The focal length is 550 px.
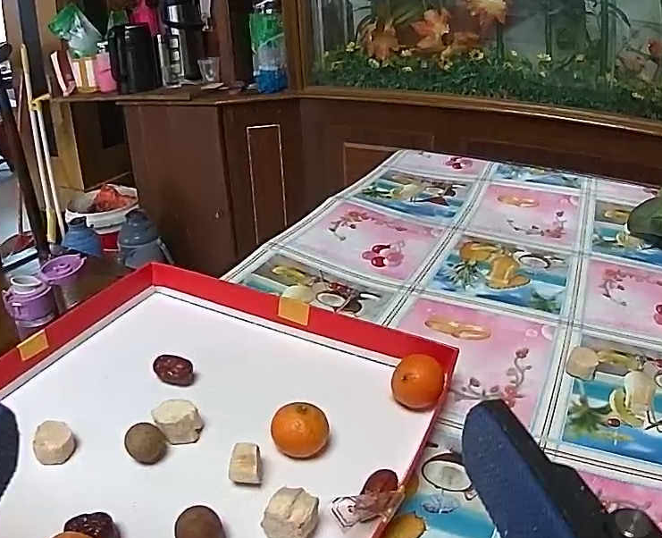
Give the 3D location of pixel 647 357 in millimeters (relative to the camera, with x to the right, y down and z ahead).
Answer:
(250, 69, 375)

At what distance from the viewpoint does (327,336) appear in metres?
0.392

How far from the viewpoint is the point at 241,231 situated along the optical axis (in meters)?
1.732

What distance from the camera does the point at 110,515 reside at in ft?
0.767

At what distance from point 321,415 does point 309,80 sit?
4.773 ft

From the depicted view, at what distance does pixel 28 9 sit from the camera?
1.806 m

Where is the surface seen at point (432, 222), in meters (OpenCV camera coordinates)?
(0.115, -0.052, 0.611)

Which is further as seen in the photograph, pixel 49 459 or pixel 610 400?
pixel 610 400

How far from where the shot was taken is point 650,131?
1.167 metres

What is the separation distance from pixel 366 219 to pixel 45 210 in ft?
6.297

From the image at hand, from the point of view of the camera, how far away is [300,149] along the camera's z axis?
1665mm

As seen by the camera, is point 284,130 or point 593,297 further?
point 284,130

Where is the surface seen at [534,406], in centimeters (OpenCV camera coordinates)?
(13.8, 9.0, 34.3)

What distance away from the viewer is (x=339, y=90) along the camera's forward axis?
1.537 meters

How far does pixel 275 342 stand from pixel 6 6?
226.9 centimetres

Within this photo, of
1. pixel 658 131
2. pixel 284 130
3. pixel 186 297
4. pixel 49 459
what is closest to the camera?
pixel 49 459

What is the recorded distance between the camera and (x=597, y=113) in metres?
1.268

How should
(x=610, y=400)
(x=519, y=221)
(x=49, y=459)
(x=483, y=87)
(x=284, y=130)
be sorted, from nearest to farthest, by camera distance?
1. (x=49, y=459)
2. (x=610, y=400)
3. (x=519, y=221)
4. (x=483, y=87)
5. (x=284, y=130)

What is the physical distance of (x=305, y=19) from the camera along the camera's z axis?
59.45 inches

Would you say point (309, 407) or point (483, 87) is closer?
point (309, 407)

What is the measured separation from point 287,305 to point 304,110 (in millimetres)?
1304

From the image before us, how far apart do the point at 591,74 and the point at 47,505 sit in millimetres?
1487

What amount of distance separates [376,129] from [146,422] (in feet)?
4.411
